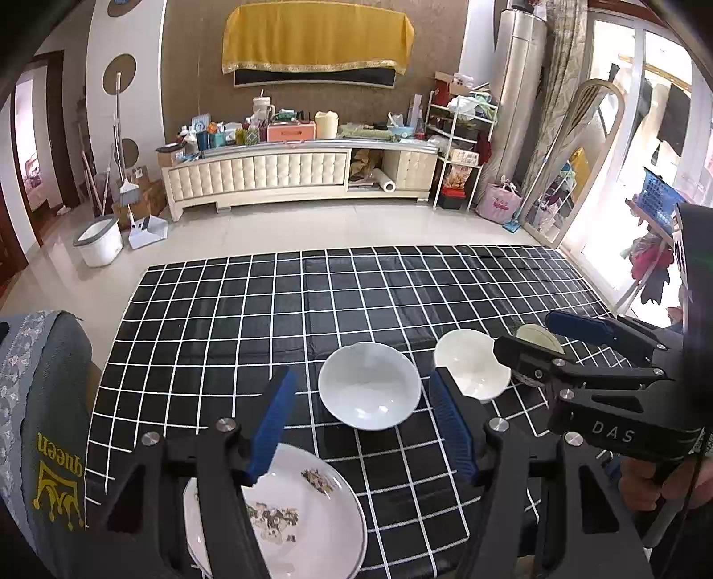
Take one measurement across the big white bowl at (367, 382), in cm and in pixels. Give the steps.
Real span ≈ 11.7 cm
Opposite edges: (324, 363), (415, 408)
Span in pixels = sqrt((415 - 324)^2 + (408 - 363)^2) = 102 px
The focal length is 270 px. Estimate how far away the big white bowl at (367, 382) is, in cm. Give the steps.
Depth = focal length * real span / span in pixels = 270 * 11.7 / 102 = 31.0 cm
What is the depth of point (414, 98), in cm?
152.2
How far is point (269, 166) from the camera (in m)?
1.380
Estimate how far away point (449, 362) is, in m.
0.366
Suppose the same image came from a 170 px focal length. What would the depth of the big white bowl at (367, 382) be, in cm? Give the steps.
Depth = focal length * real span / span in pixels = 170 * 11.7 / 102 = 19.5 cm
